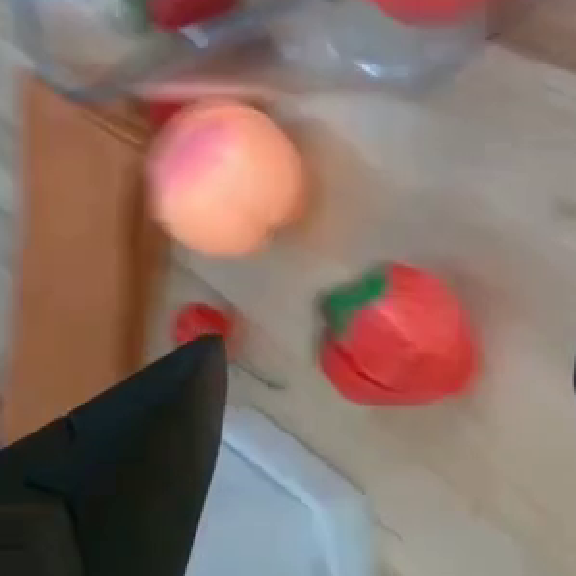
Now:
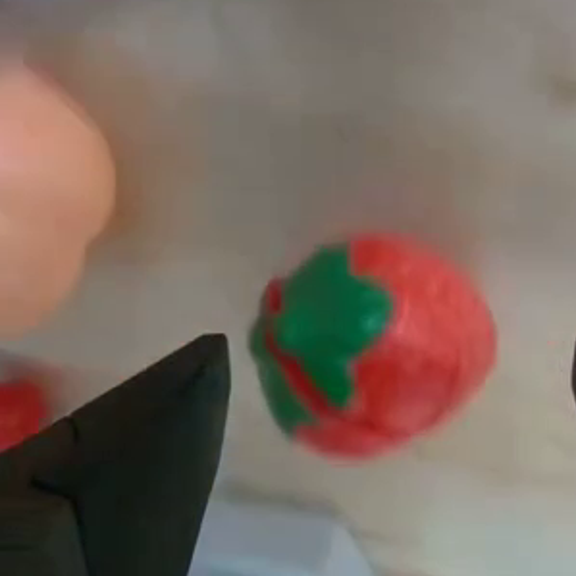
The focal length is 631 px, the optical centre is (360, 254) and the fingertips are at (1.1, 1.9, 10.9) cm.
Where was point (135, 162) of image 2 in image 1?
[320, 197]
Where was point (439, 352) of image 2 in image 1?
[421, 337]
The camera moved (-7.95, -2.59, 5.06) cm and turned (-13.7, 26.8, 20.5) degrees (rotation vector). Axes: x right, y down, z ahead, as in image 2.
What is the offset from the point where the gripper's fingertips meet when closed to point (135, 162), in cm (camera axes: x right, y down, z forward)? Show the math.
In image 1: (320, 197)
Lens distortion: small
With the camera's turn undone = (320, 197) rotated by (13.7, -26.8, -20.5) degrees = (-71, 99)
Shift in x = -71 - 135 = -206 px
Pixels from centre = -71 - 360 = -431 px
Depth = (focal length * move right - pixels from centre * move ahead) / shift = (631 * (-7.95) - (-431) * 5.06) / (-206) = (-5016.45 - (-2180.86)) / (-206) = -2835.59 / (-206) = 13.8 cm
Right of the camera = (x - centre x) * depth / focal length = (135 - 360) * 13.8 / 631 = -4.9 cm
Down from the camera = (y - centre y) * depth / focal length = (162 - 254) * 13.8 / 631 = -2.0 cm
From the fingertips = (right, down, depth) - fingertips = (-4.9, -2.0, 13.8) - (1.1, 1.9, 10.9) = (-6.0, -3.9, 2.9) cm
Would closing now pinch that exact spot? no
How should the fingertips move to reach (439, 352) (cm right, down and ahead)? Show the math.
In image 1: (421, 337)
Lens distortion: small
With the camera's turn undone = (421, 337) rotated by (13.7, -26.8, -20.5) degrees = (119, 214)
Shift in x = 119 - 439 = -320 px
Pixels from centre = 119 - 360 = -241 px
Depth = (focal length * move right - pixels from centre * move ahead) / shift = (631 * (-7.95) - (-241) * 5.06) / (-320) = (-5016.45 - (-1219.46)) / (-320) = -3796.99 / (-320) = 11.9 cm
Right of the camera = (x - centre x) * depth / focal length = (439 - 360) * 11.9 / 631 = 1.5 cm
Down from the camera = (y - centre y) * depth / focal length = (352 - 254) * 11.9 / 631 = 1.8 cm
From the fingertips = (right, down, depth) - fingertips = (1.5, 1.8, 11.9) - (1.1, 1.9, 10.9) = (0.4, -0.1, 1.0) cm
Would closing now pinch that exact spot? maybe
